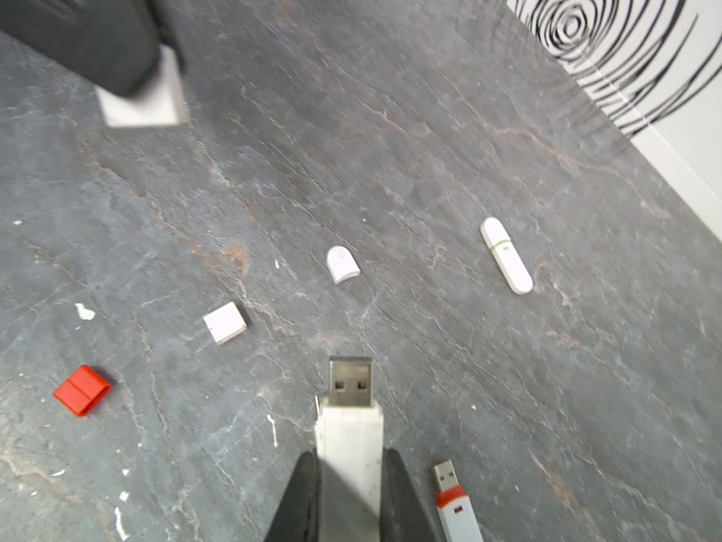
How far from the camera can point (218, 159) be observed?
0.232 metres

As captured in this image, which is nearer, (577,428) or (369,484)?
(369,484)

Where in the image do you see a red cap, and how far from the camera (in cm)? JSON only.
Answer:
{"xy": [82, 390], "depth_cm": 15.2}

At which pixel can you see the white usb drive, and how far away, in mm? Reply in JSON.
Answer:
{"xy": [349, 435], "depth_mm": 87}

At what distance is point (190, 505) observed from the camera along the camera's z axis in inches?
6.02

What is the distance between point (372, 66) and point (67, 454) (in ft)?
1.119

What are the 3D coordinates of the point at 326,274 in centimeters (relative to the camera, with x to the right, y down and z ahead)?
(-2.3, 0.2, 22.0)

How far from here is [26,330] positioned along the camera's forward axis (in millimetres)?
162

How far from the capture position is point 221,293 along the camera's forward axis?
196 millimetres

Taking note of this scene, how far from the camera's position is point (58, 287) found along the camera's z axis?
17.3 cm

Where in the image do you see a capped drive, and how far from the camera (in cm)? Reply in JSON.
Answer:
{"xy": [506, 254], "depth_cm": 25.9}

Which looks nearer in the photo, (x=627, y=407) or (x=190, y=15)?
(x=627, y=407)

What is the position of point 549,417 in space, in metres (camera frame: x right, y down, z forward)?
(0.124, 0.090, 0.223)

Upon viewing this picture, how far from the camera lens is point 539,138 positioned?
1.116 feet

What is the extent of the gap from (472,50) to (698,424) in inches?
14.62

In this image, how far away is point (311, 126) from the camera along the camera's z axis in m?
0.266

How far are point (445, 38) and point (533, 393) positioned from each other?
34.0cm

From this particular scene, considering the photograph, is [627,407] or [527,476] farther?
[627,407]

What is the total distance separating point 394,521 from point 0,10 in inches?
4.94

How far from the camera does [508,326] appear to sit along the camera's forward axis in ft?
0.796
